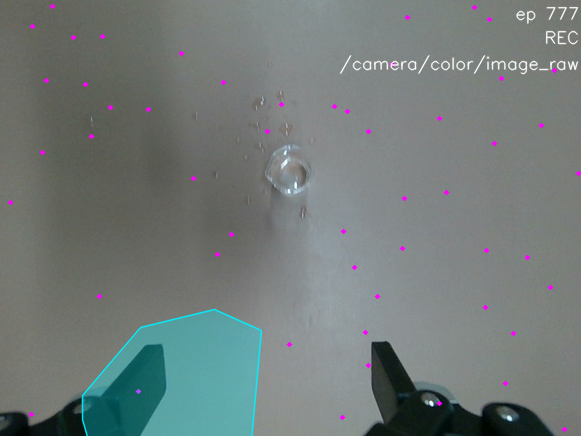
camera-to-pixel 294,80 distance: 0.438 m
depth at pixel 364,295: 0.436 m
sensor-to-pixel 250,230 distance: 0.435 m
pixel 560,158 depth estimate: 0.441 m
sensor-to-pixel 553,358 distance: 0.439 m
